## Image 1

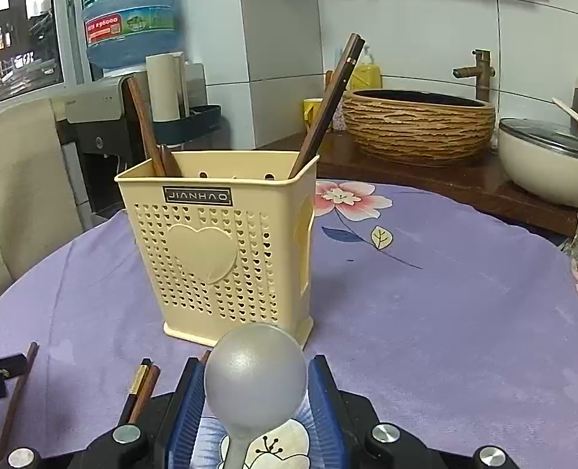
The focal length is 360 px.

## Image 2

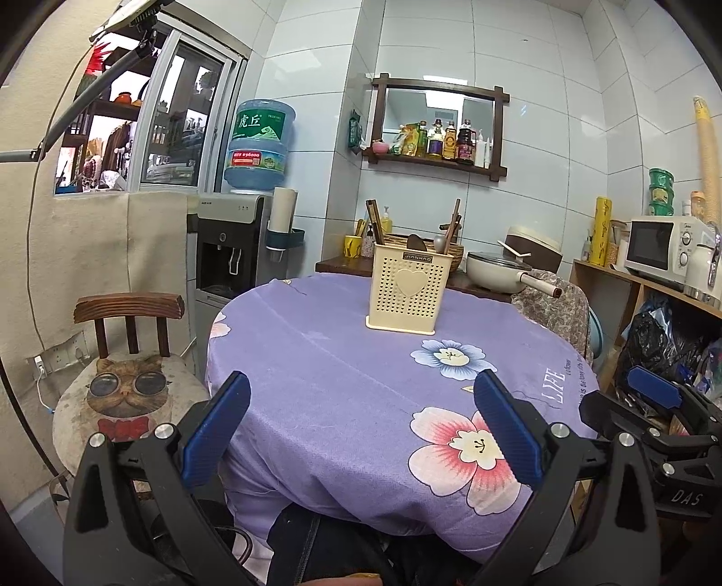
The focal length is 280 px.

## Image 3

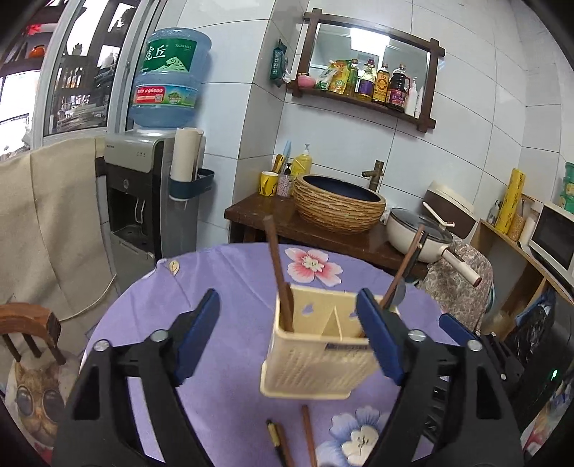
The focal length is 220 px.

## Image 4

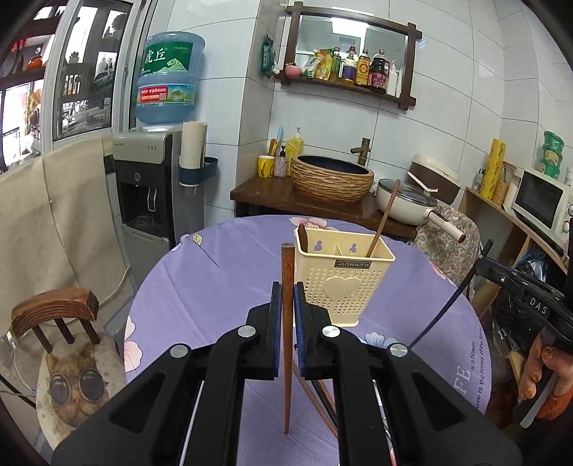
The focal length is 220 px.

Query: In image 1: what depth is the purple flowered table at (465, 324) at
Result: ~30.3 cm
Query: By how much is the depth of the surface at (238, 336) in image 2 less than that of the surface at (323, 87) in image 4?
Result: 61.3 cm
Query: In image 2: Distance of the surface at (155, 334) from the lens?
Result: ~88.1 cm
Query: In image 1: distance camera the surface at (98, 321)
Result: ~33.4 cm
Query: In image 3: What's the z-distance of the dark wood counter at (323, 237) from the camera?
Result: ~74.8 cm
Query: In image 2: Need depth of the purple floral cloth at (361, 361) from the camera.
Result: ~38.7 cm
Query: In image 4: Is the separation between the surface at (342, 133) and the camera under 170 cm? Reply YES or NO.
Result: YES
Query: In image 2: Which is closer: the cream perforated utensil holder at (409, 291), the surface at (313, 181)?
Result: the cream perforated utensil holder at (409, 291)
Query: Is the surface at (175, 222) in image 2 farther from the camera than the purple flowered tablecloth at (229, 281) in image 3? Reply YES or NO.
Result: YES
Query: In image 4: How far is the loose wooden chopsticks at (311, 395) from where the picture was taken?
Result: ~23.9 cm
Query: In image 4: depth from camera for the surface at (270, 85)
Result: ~99.2 cm
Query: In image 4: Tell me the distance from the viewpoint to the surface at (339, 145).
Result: ~114.2 cm
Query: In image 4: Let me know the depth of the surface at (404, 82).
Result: ~86.0 cm
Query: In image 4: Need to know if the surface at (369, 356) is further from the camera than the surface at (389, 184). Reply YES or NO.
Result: NO
